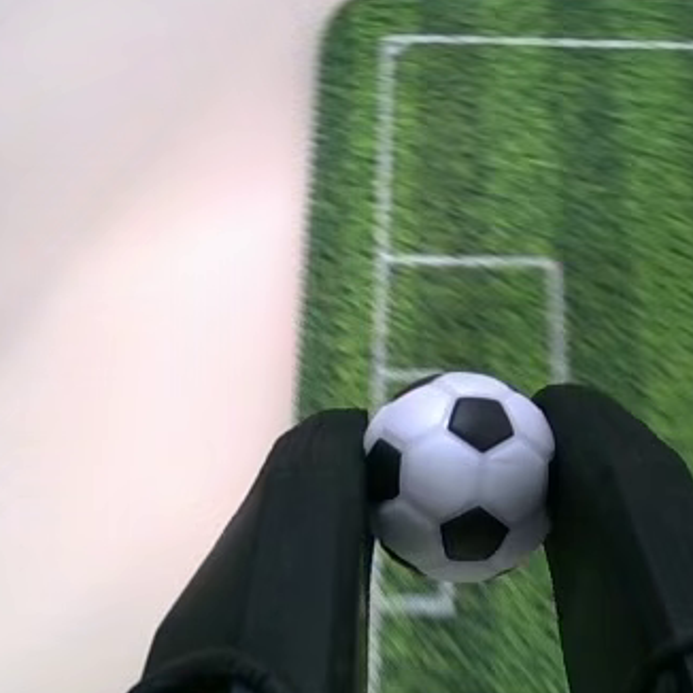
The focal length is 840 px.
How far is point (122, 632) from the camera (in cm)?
12.9
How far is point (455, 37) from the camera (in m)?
0.168
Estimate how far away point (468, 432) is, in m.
0.085
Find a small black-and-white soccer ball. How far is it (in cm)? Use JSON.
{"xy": [464, 475], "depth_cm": 8.4}
